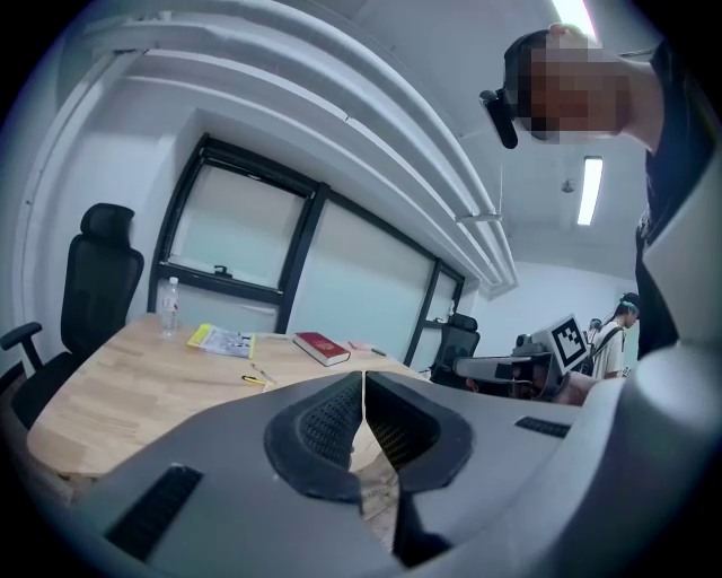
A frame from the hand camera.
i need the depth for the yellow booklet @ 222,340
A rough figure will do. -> 23 inches
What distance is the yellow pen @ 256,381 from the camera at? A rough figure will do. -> 19 inches
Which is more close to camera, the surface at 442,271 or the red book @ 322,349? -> the red book @ 322,349
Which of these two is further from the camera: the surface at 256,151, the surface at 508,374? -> the surface at 256,151
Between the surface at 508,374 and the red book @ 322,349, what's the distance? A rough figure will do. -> 30 inches
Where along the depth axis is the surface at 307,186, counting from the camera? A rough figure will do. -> 44 inches
